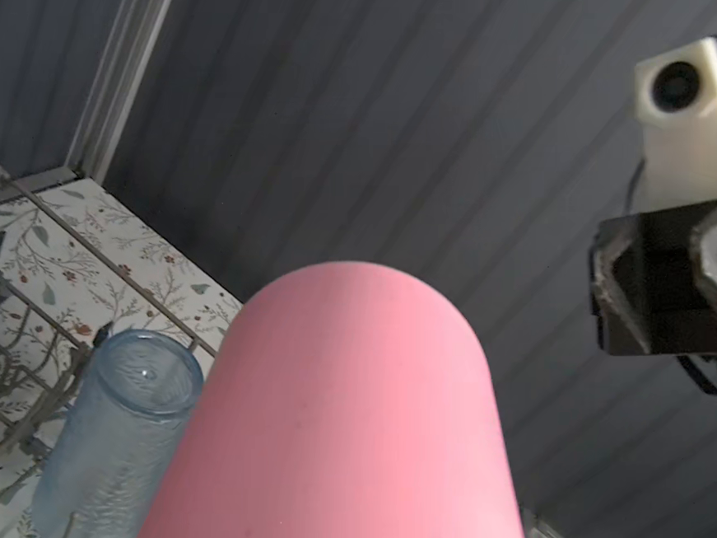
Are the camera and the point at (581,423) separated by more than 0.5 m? yep
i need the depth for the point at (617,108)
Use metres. about 0.612 m
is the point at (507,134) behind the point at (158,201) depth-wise nope
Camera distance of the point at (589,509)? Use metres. about 0.769 m
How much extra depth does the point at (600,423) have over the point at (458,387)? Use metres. about 0.619 m
